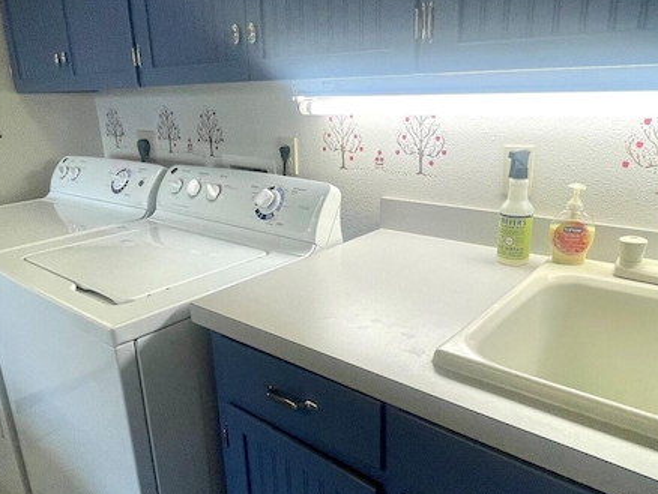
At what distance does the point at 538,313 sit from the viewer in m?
1.03

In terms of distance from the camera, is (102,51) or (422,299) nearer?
(422,299)

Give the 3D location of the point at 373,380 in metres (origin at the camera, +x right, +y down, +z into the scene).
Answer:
(0.07, 0.20, 0.76)

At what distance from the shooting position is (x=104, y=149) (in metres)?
2.46

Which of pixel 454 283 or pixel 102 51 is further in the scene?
pixel 102 51

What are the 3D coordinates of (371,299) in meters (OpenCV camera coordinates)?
(0.09, 0.11, 1.02)

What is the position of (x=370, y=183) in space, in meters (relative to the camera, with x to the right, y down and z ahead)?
(0.12, -0.19, 1.51)

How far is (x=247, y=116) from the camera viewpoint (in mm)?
1780

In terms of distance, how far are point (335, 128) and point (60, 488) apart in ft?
4.23

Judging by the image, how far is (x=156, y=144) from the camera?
2.16 metres

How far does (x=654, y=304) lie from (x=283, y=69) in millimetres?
947

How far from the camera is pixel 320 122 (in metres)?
1.57

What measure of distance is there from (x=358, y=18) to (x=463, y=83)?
255 mm

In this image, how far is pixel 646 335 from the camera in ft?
3.26

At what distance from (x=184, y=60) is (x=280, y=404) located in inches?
40.0

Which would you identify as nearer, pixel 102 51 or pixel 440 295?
pixel 440 295

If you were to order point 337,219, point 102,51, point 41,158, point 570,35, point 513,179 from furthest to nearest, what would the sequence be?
point 41,158, point 102,51, point 337,219, point 513,179, point 570,35

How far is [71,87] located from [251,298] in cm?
134

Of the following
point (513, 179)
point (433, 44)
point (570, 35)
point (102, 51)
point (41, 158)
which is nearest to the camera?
point (570, 35)

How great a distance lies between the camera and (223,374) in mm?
1071

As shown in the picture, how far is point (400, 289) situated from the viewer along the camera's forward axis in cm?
106

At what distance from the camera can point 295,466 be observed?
38.1 inches

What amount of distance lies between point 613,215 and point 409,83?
1.78ft
